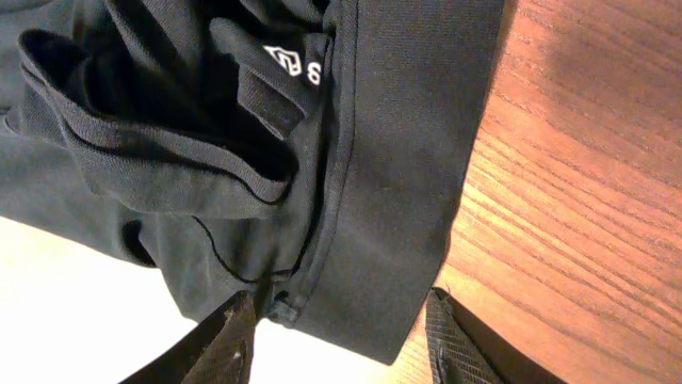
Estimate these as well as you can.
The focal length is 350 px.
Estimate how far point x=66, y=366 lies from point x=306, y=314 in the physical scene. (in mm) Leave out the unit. 254
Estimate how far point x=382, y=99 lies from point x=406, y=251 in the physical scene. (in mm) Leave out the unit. 79
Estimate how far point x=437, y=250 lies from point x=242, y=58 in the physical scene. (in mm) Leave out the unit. 133
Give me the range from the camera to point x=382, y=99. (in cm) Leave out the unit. 16.1
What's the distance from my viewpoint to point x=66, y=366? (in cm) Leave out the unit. 30.5
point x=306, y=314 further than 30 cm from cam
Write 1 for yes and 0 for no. 0
